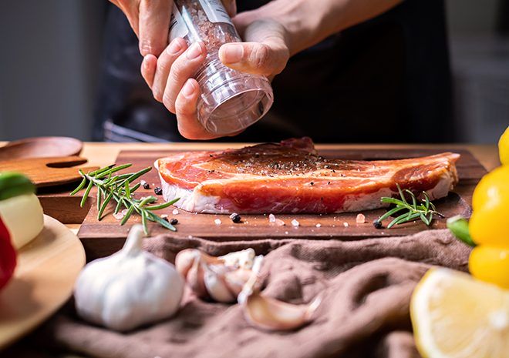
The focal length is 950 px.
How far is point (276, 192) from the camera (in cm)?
63.8
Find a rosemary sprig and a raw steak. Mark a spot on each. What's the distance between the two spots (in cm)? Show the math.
Rosemary sprig: pixel (122, 195), depth ≈ 64.9 cm
Raw steak: pixel (296, 179), depth ≈ 65.0 cm
Gap in the image plane ≈ 11.9 cm
Depth gap = 65.0 − 64.9 = 0.1 cm
Total distance = √(gap in the image plane² + depth gap²) = √(11.9² + 0.1²) = 11.9 cm
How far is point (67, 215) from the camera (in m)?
0.68
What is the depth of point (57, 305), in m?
0.51
